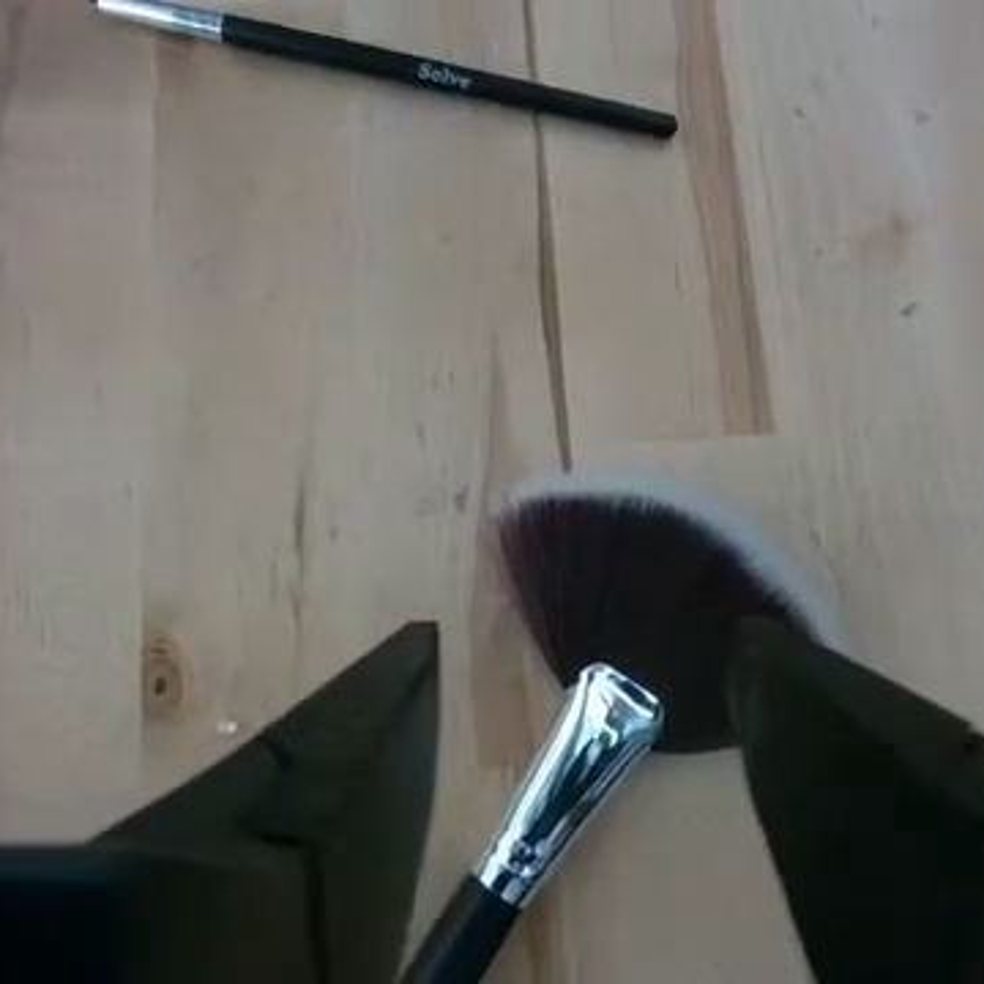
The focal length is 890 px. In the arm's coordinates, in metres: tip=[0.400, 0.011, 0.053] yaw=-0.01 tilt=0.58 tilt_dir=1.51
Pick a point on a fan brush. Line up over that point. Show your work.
Fan brush: at (624, 616)
Where the gripper would land: (553, 672)
Error right in the image ~ 0.014 m
Error up in the image ~ 0.011 m
Image right, in the arm's axes = (cos(yaw), sin(yaw)) = (cos(-0.01), sin(-0.01)) = (1.000, -0.010)
Image up, in the arm's axes = (-sin(yaw), cos(yaw)) = (0.010, 1.000)
Move = error right * image right + error up * image up = 0.014 * (1.000, -0.010) + 0.011 * (0.010, 1.000) = (0.014, 0.011) m
Target = tip + move = (0.400, 0.011) + (0.014, 0.011) = (0.414, 0.022) m
Distance to move = sqrt(0.014**2 + 0.011**2) = 0.018 m
Lined up before the move (within 0.02 m)? 0.018 < 0.02, so yes
